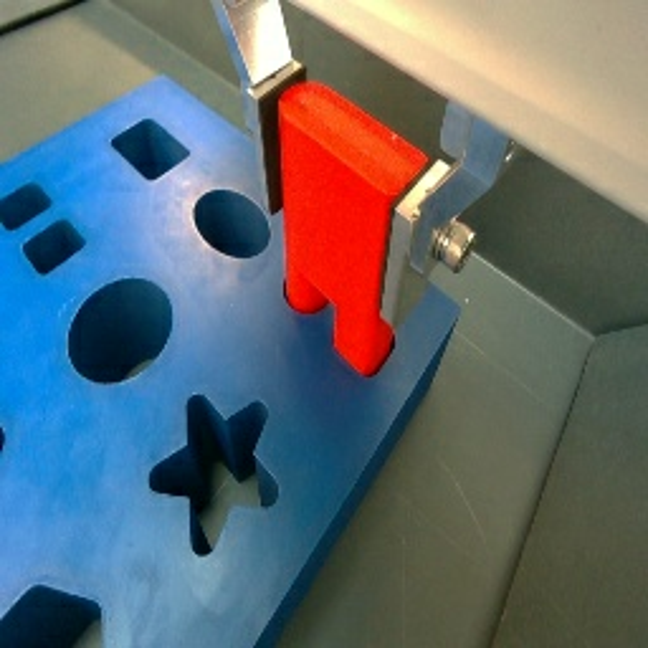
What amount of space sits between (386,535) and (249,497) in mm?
68

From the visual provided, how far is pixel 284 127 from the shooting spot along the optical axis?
125mm

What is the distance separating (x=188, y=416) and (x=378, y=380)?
8.0 cm

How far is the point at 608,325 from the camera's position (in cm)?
24.8

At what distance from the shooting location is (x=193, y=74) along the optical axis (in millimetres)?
374

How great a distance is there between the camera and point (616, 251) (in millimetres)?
234

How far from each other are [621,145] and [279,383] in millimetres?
128

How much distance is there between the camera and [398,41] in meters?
0.08

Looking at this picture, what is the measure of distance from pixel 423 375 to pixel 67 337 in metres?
0.16

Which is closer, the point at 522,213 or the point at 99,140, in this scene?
the point at 99,140

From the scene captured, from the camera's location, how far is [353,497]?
0.527ft

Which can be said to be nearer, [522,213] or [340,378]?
[340,378]

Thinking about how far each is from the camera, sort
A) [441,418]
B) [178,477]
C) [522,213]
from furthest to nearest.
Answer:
[522,213], [441,418], [178,477]

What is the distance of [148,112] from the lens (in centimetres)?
24.9

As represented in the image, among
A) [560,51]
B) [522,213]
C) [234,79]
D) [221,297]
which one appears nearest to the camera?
[560,51]

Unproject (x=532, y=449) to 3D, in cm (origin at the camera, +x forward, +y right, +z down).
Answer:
(21.6, 11.9, 5.2)

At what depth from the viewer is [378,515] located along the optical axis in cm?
19.4

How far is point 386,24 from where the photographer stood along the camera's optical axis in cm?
8.4

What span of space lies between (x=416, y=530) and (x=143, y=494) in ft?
0.41

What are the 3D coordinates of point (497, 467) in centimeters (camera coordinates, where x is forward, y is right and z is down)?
(21.0, 9.7, 5.8)

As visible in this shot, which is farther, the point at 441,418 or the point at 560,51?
the point at 441,418

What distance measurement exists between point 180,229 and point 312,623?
0.508ft

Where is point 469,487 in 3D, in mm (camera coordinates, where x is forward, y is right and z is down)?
(204, 79, 64)
